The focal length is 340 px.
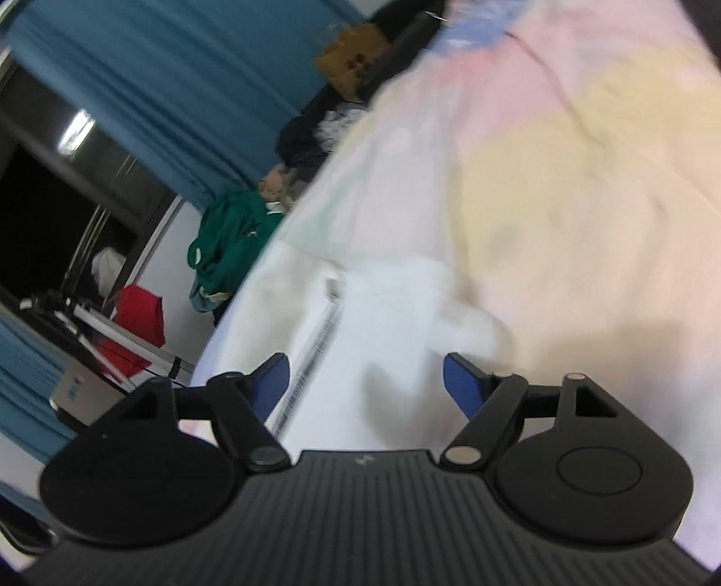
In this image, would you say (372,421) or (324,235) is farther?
(324,235)

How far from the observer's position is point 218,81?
1.293m

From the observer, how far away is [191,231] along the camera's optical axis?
1.452 m

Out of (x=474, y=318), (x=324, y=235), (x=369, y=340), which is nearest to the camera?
(x=474, y=318)

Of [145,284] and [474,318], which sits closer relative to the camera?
[474,318]

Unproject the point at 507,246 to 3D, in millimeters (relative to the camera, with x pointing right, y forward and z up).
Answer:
(106, 237, 29)

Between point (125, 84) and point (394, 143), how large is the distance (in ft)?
4.953

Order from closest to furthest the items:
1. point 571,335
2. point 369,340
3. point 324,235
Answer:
point 571,335
point 369,340
point 324,235

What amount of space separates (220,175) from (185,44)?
2.445ft

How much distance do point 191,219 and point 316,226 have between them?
50.57 inches

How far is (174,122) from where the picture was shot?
1.225 metres

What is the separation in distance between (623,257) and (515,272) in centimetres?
7.9

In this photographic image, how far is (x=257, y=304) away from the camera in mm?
441

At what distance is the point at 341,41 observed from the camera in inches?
48.72

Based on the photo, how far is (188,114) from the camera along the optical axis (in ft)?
4.108

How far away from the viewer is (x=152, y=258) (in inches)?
54.39

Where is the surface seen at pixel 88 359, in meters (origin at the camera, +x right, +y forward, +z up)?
(-1.114, 0.977, -0.302)

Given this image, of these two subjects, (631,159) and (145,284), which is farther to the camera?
(145,284)

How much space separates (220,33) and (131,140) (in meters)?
0.691

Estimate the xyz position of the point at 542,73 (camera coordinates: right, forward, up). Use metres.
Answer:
(0.205, 0.294, 0.245)

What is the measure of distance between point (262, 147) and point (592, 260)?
1.582m

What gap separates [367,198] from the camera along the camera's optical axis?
40.2 cm

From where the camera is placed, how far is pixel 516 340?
193 millimetres
